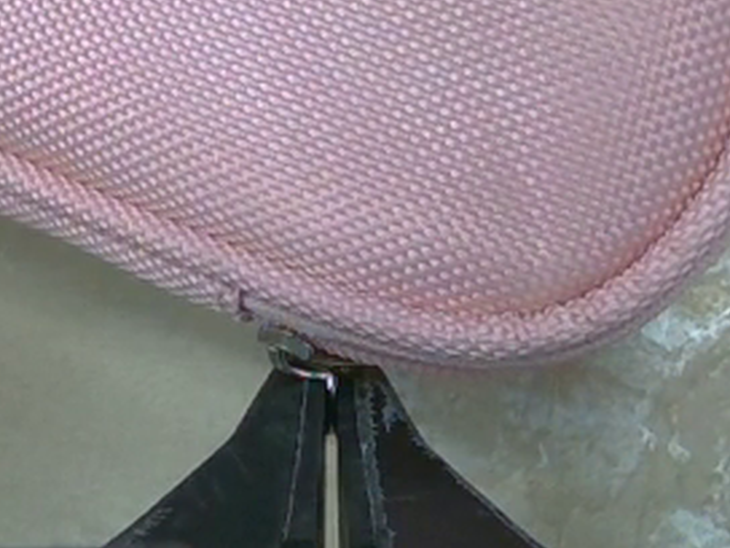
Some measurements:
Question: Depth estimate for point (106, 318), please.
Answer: It's about 8.8 inches away.

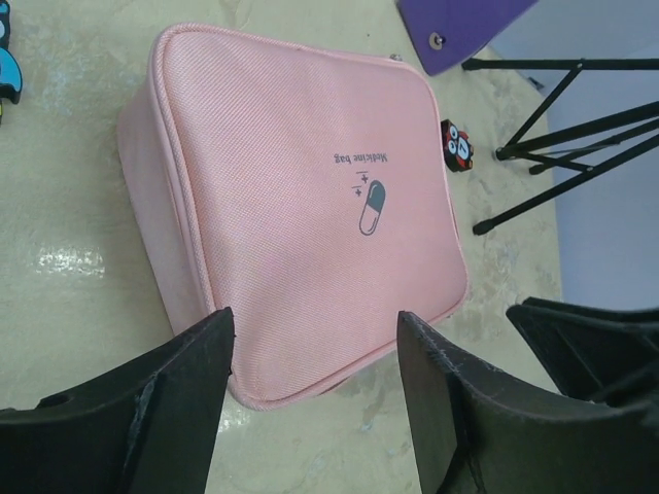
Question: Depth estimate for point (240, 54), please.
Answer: It's about 9.0 inches away.

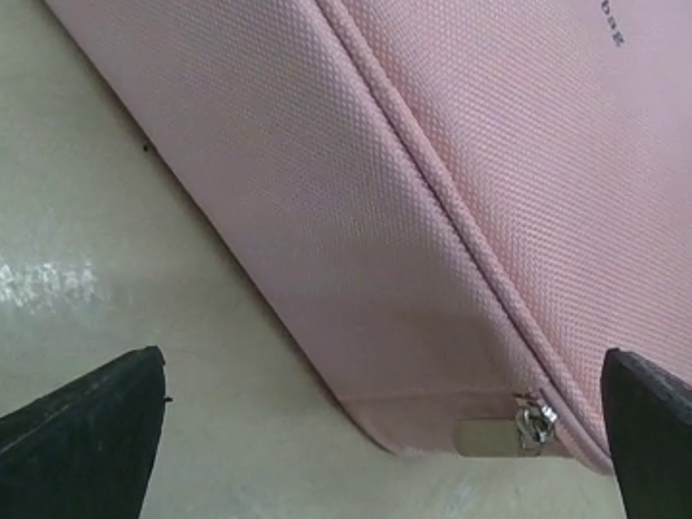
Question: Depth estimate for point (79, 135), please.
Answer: It's about 8.4 inches away.

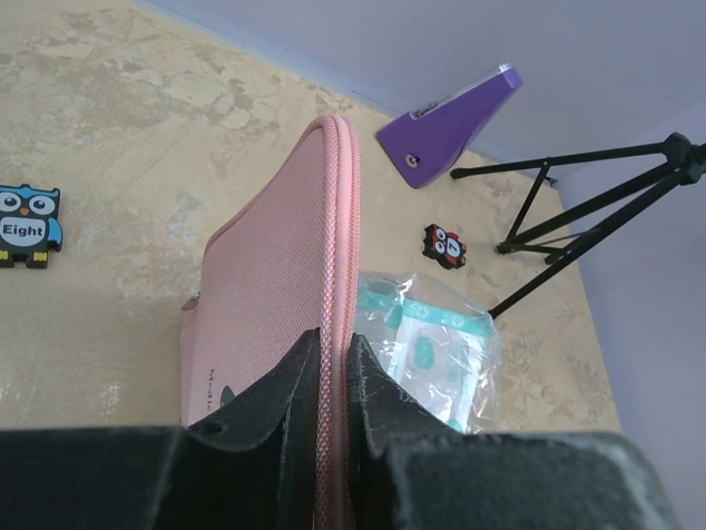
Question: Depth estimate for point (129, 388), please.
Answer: It's about 14.4 inches away.

